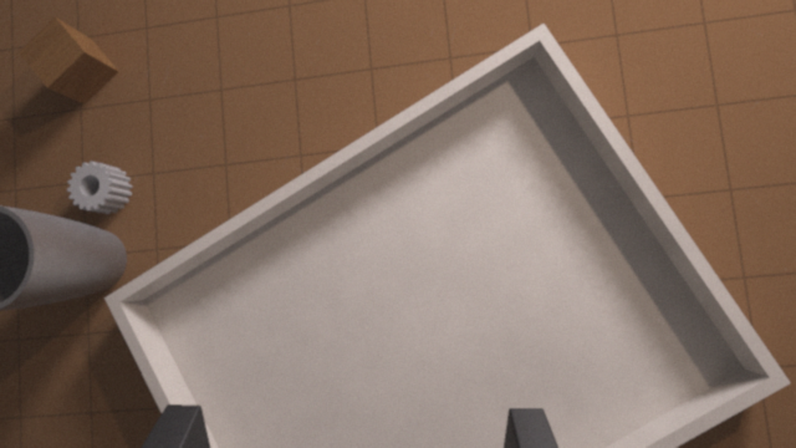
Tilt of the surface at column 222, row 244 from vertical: 4°
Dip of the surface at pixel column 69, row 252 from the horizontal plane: 87°
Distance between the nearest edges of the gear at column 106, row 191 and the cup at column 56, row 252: 0.01 m
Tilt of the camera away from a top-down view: 8°
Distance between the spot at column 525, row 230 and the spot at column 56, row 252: 0.25 m
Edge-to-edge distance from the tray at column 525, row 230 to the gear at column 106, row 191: 0.05 m
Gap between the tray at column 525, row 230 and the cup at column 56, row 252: 0.01 m
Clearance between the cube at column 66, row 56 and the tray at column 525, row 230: 0.13 m
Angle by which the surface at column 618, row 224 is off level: 0°
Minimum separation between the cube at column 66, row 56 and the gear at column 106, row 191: 0.05 m
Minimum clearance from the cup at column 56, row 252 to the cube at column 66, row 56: 0.08 m
